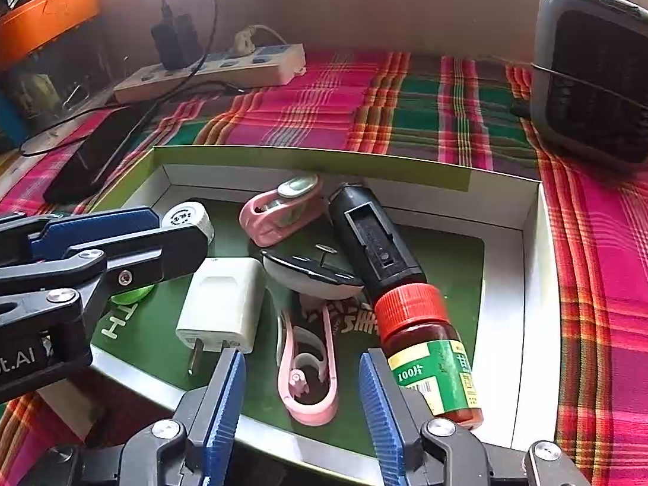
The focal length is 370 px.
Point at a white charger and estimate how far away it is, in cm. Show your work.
Position in the image: (227, 288)
Endpoints: (182, 308), (257, 323)
Span in the image = √((257 - 182)² + (323 - 308)²) = 76 px
Physical span ≈ 3.4 cm
Depth = focal length × physical span / span in the image = 370 × 3.4 / 76 = 16.6 cm
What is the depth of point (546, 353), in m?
0.11
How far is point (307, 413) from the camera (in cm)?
12.1
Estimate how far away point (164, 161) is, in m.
0.24
